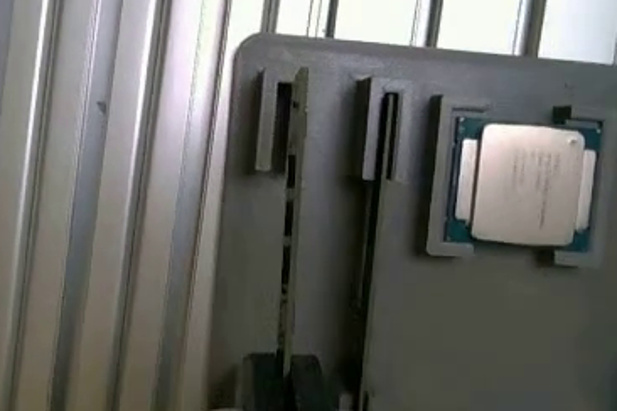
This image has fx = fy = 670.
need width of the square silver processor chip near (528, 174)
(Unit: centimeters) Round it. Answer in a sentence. The width across the square silver processor chip near (528, 174) works out to 4 cm.
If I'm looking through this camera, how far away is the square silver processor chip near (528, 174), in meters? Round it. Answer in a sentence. Looking through the camera, the square silver processor chip near (528, 174) is about 0.23 m away.
